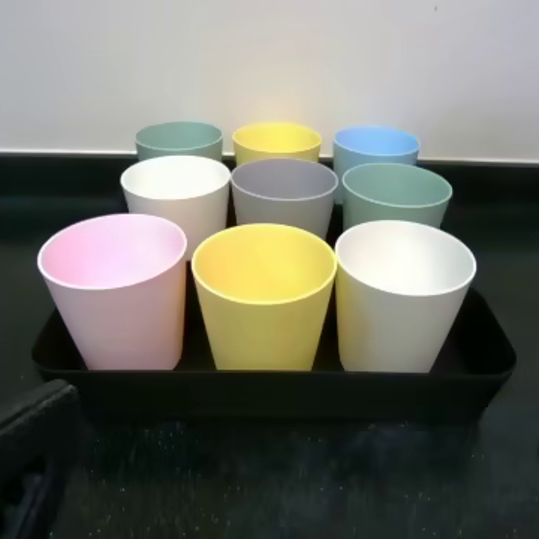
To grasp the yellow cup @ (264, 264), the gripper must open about 6.5 cm.
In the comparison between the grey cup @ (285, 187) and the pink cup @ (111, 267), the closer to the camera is the pink cup.
